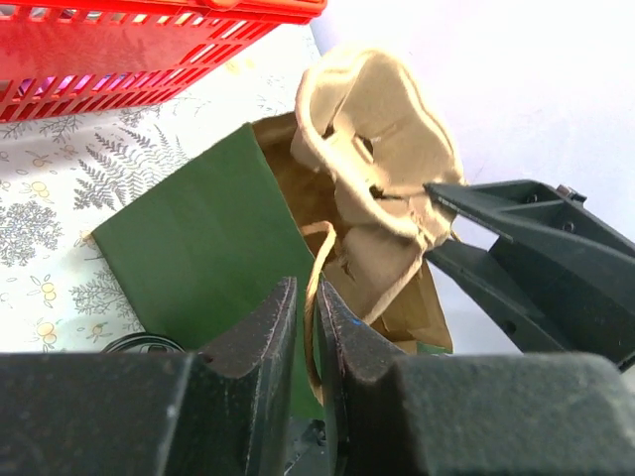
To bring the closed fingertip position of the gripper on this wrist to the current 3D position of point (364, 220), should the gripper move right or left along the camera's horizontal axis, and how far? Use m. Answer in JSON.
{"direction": "right", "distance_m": 0.031}

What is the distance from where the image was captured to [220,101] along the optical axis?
1.798 feet

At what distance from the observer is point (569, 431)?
3.0 cm

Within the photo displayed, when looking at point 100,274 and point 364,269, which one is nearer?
point 364,269

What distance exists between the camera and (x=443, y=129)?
0.238 meters

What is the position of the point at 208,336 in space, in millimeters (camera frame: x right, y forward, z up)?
(-76, 294, -72)

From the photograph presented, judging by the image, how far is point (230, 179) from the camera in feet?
0.770

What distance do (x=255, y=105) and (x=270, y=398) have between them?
0.580 metres

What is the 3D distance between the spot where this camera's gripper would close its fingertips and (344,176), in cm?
6.0

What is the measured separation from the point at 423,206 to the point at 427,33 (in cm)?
58.9

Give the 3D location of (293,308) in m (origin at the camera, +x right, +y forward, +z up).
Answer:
(-0.005, 0.125, -0.022)

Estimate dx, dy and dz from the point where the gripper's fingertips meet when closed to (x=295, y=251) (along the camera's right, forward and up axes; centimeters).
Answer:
(-0.7, 7.4, 1.2)

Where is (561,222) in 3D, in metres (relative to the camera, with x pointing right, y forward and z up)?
(0.146, 0.224, 0.011)

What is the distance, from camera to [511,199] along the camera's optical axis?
0.238m

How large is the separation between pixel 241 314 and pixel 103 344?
0.195 metres

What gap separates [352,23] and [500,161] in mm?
384

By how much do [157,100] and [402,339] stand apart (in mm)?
378

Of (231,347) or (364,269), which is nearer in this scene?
(231,347)

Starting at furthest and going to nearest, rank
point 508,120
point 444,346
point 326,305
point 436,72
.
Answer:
point 436,72
point 508,120
point 444,346
point 326,305

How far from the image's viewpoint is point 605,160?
1.860ft

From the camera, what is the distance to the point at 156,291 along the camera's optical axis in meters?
0.334

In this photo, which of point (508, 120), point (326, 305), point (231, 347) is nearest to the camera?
point (231, 347)

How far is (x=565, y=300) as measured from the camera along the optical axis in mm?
217

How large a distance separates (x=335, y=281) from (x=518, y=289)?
0.111m

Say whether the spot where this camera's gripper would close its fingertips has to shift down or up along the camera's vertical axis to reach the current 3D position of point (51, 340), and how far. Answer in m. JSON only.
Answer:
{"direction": "down", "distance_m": 0.070}

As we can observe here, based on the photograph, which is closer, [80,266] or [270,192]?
[270,192]

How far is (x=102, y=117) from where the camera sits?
42.0cm
